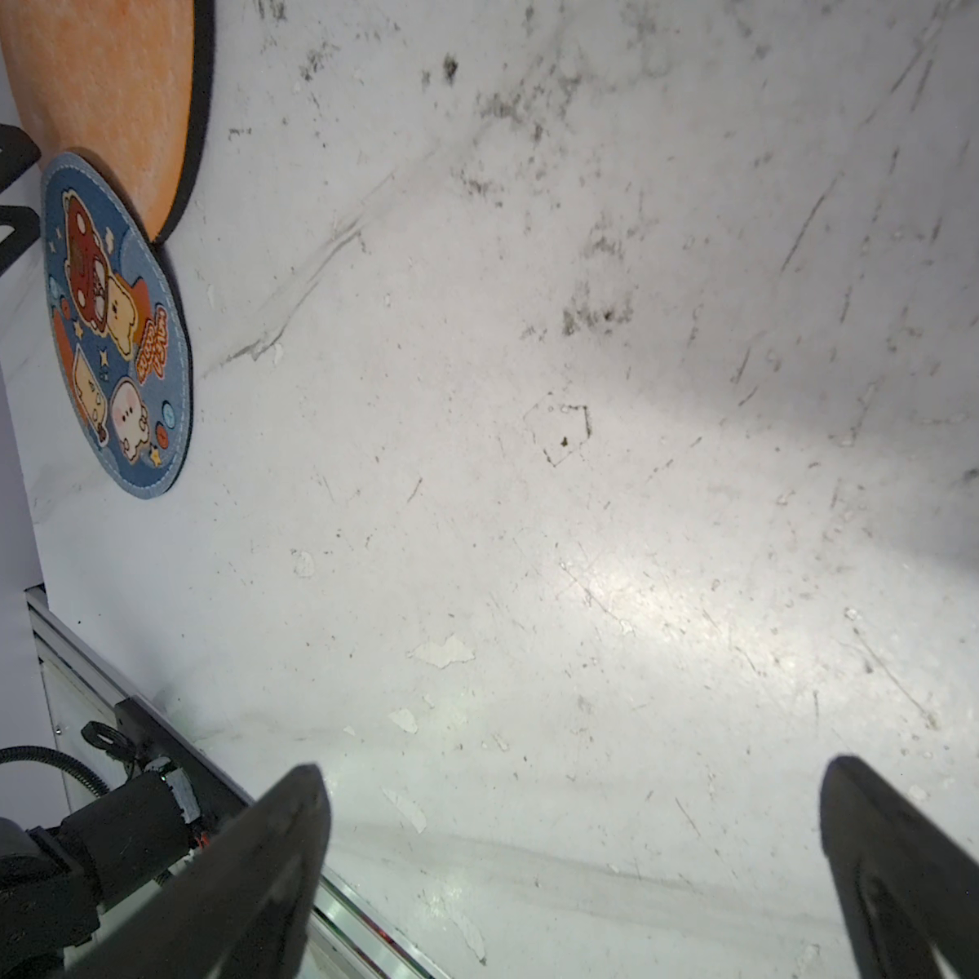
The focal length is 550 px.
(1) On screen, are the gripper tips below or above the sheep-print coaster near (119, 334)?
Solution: below
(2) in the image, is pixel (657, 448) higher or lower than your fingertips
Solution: higher
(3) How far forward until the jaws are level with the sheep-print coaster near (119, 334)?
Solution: 25.6 centimeters
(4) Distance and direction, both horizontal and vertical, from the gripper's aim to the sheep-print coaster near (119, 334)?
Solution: left: 26.4 centimeters and up: 1.7 centimeters
